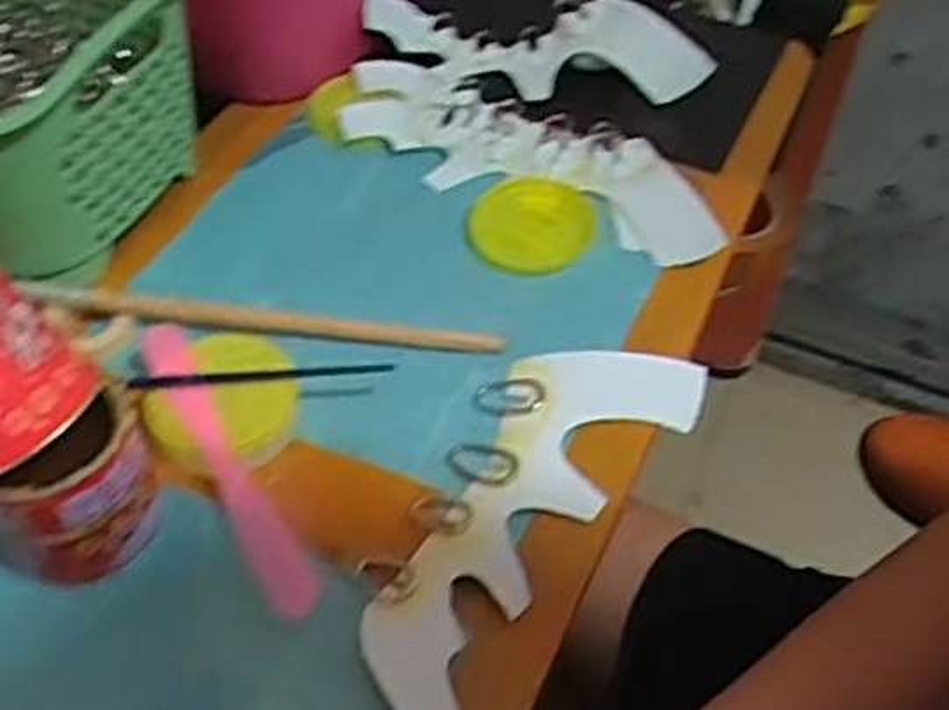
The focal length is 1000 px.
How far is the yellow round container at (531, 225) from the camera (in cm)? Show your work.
Edges: (465, 225), (597, 225)
Real size ≈ 7.4 cm
Size in pixels = 597 - 465 = 132 px
Distance = focal length · real size / size in pixels = 1000 · 7.4 / 132 = 56.1 cm
